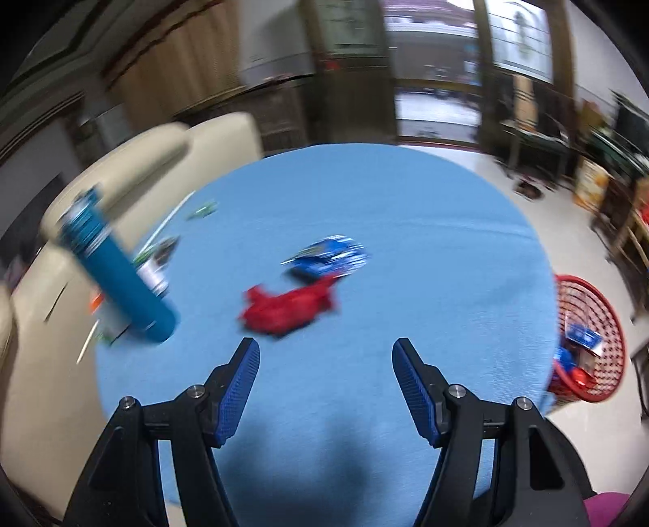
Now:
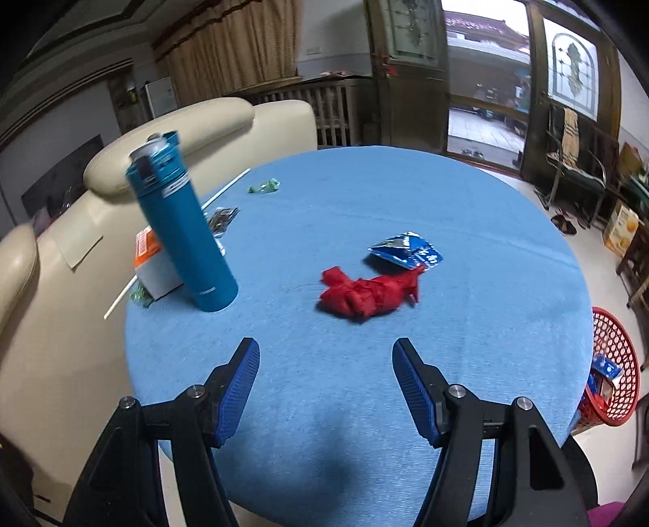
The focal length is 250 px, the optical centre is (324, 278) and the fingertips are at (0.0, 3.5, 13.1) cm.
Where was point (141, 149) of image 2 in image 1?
[65, 215]
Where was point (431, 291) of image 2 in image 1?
[357, 293]
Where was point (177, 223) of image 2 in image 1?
[107, 273]
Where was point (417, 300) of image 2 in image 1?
[336, 307]
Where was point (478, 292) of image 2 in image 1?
[410, 286]
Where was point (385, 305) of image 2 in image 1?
[299, 317]
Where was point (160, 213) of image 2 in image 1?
[91, 267]
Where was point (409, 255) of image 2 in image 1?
[327, 261]
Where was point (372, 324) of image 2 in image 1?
[291, 338]
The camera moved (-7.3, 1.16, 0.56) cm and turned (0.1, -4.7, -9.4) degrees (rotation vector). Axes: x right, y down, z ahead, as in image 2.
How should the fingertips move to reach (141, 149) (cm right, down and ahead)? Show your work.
Match in image 1: (65, 215)
Lens distortion: too large to triangulate
Depth by eye ≈ 16.1 cm
Right of the camera ≈ -16.8 cm
Down from the camera ≈ -11.9 cm
From the fingertips = (right, down, depth) - fingertips = (-16.8, -11.9, 16.1) - (0.0, 3.5, 13.1) = (-16.8, -15.4, 3.0) cm
Would the fingertips close on that exact spot? no
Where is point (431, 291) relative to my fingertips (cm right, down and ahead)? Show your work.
Match in image 1: (357, 293)
Lens distortion: too large to triangulate
Depth by eye ≈ 28.8 cm
Right of the camera ≈ 13.2 cm
Down from the camera ≈ 1.6 cm
From the fingertips = (right, down, depth) - fingertips = (13.2, 1.6, 28.8) - (0.0, 3.5, 13.1) = (13.2, -1.9, 15.7) cm
Would the fingertips close on that exact spot? no
